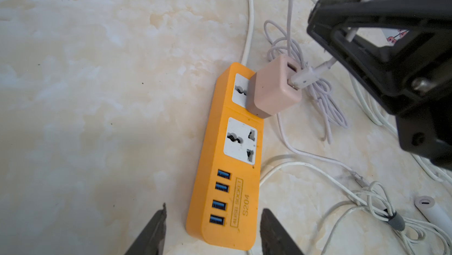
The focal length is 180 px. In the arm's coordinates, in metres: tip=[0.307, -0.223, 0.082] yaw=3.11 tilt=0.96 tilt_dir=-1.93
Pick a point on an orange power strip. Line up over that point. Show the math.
Orange power strip: pixel (221, 221)
Spot straight below the gripper: (179, 214)
Gap right in the picture ≈ 0.023 m
Gap up in the picture ≈ -0.004 m
Picture right, in the arm's axes = (cos(yaw), sin(yaw)) = (cos(3.11), sin(3.11)) = (-1.000, 0.032)
Picture up, in the arm's axes = (-sin(yaw), cos(yaw)) = (-0.032, -1.000)
Move = gap right × picture right + gap up × picture up = 0.023 × (-1.000, 0.032) + (-0.004) × (-0.032, -1.000) = (-0.023, 0.005) m
Target = tip + move = (0.307, -0.223) + (-0.023, 0.005) = (0.284, -0.218) m
Length of the move = √((-0.023)² + 0.005²) = 0.024 m
Lined up already (within 0.02 m)? 0.024 ≥ 0.02, so no
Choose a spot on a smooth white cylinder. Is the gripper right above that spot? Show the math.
Smooth white cylinder: pixel (427, 206)
Spot straight below the gripper: (179, 214)
Gap right in the picture ≈ 0.392 m
Gap up in the picture ≈ 0.002 m
Picture right, in the arm's axes = (cos(yaw), sin(yaw)) = (cos(3.11), sin(3.11)) = (-1.000, 0.032)
Picture up, in the arm's axes = (-sin(yaw), cos(yaw)) = (-0.032, -1.000)
Move = gap right × picture right + gap up × picture up = 0.392 × (-1.000, 0.032) + 0.002 × (-0.032, -1.000) = (-0.392, 0.011) m
Target = tip + move = (0.307, -0.223) + (-0.392, 0.011) = (-0.085, -0.212) m
Length of the move = √((-0.392)² + 0.011²) = 0.392 m
Lined up (within 0.02 m)? 0.392 ≥ 0.02, so no
